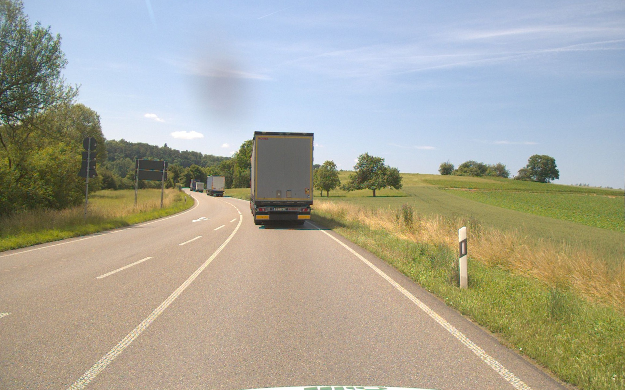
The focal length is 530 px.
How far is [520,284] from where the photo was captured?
7.92 meters

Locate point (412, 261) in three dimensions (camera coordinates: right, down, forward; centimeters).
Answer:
(202, 142, 1118)

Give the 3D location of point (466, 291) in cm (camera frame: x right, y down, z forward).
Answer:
(215, 136, 756)

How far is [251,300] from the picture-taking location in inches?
298

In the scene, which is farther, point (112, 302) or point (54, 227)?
point (54, 227)

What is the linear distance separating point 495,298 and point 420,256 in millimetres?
4918

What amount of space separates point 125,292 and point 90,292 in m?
0.66

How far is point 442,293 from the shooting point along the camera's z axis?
809 centimetres

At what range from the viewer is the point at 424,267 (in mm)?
10038

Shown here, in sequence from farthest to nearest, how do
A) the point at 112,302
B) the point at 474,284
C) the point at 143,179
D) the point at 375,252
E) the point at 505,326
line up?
1. the point at 143,179
2. the point at 375,252
3. the point at 474,284
4. the point at 112,302
5. the point at 505,326

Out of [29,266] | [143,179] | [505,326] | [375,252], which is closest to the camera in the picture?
[505,326]

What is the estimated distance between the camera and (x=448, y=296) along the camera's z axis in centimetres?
779

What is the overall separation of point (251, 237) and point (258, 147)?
5.00 m

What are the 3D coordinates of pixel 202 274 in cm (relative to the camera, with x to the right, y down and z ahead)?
(-219, 149, 997)

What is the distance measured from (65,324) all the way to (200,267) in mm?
4700

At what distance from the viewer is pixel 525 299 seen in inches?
277

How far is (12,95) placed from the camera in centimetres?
2687

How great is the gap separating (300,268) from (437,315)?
4391 millimetres

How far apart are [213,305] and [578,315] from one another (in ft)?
15.1

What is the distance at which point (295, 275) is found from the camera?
984 cm

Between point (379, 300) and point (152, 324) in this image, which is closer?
point (152, 324)

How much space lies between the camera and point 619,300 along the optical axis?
6855 mm

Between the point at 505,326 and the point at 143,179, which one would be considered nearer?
the point at 505,326
